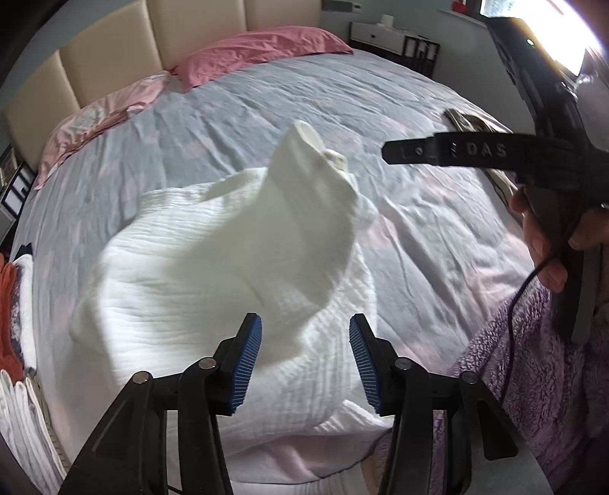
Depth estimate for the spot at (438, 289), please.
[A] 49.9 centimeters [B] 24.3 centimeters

[B] 24.3 centimeters

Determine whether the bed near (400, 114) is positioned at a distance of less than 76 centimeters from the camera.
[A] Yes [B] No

[A] Yes

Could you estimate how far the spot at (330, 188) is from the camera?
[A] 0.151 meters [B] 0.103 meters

[A] 0.151 meters

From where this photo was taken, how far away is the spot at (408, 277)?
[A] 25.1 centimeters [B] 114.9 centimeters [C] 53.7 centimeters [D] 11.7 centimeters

[A] 25.1 centimeters

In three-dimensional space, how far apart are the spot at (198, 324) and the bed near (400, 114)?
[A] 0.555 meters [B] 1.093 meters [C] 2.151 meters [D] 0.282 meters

[A] 0.555 meters

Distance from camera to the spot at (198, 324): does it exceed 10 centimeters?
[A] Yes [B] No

[A] Yes

